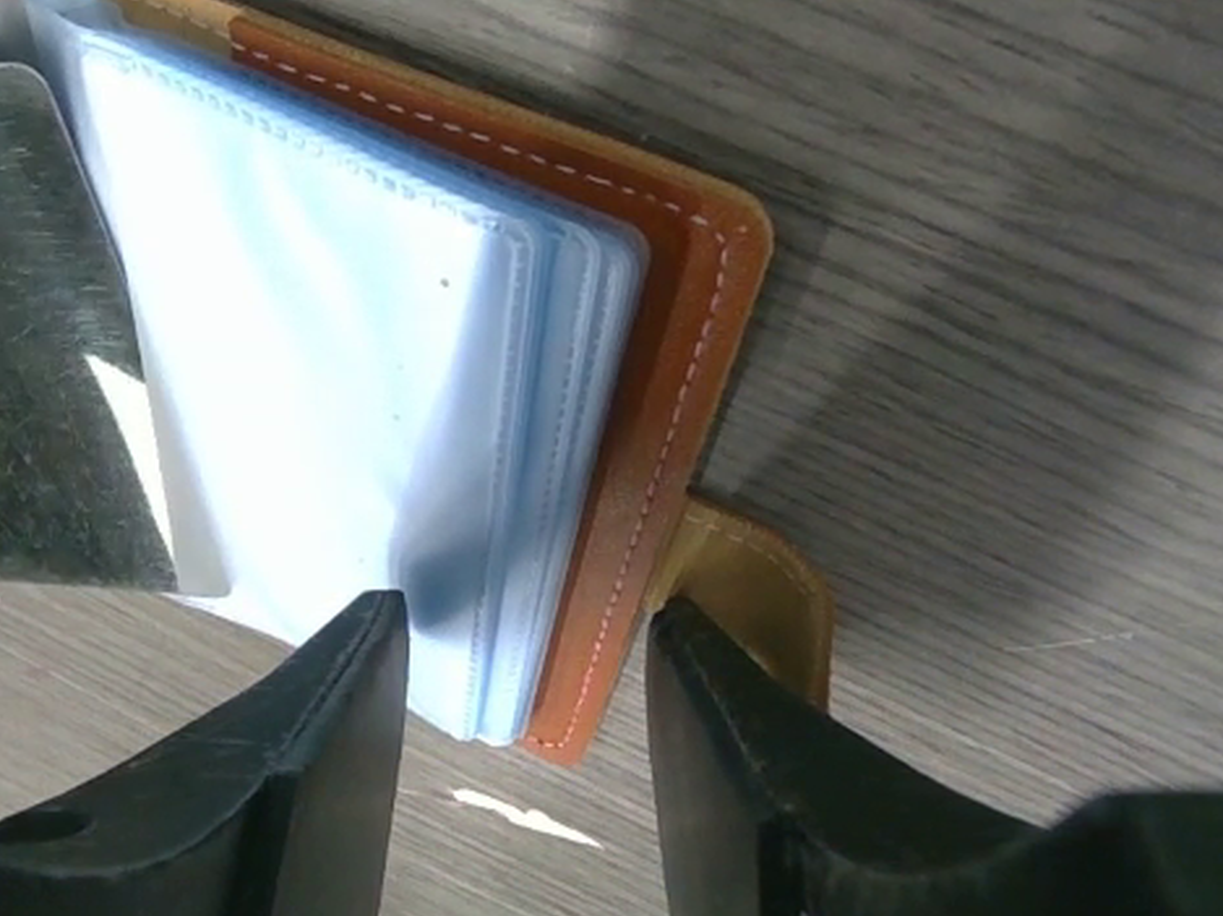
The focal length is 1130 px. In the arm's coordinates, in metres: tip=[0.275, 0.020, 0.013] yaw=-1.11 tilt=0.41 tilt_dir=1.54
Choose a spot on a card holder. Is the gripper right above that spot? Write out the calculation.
Card holder: at (658, 544)
Spot straight below the gripper: (519, 617)
Offset right in the picture ≈ 0.017 m
Offset up in the picture ≈ 0.019 m
Picture right, in the arm's axes = (cos(yaw), sin(yaw)) = (cos(-1.11), sin(-1.11)) = (0.445, -0.896)
Picture up, in the arm's axes = (-sin(yaw), cos(yaw)) = (0.896, 0.445)
Move = offset right × picture right + offset up × picture up = 0.017 × (0.445, -0.896) + 0.019 × (0.896, 0.445) = (0.025, -0.007) m
Target = tip + move = (0.275, 0.020) + (0.025, -0.007) = (0.300, 0.013) m
Distance to move = √(0.025² + (-0.007)²) = 0.026 m
Lined up (within 0.02 m)? 0.026 ≥ 0.02, so no
